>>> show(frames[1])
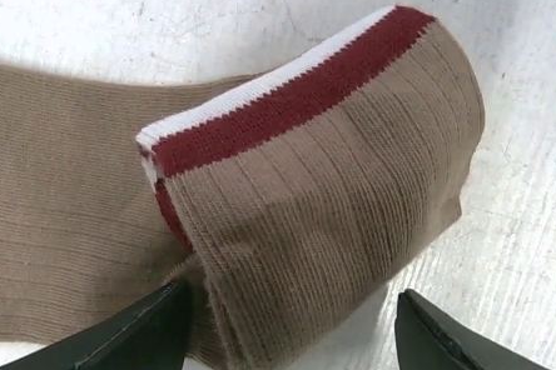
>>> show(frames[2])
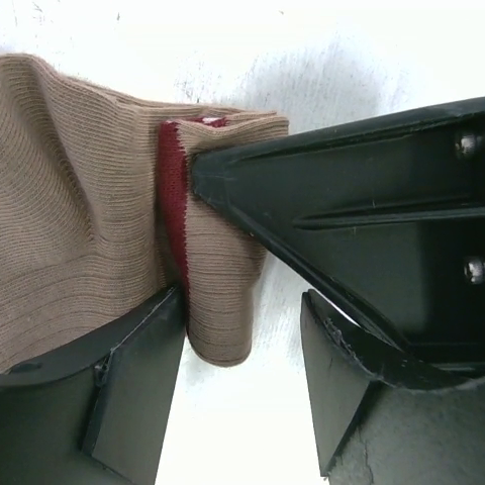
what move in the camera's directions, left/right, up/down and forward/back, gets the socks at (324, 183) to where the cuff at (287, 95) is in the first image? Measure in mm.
left 8 mm / up 19 mm / forward 4 mm
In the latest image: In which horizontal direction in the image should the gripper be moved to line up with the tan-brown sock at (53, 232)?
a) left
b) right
a
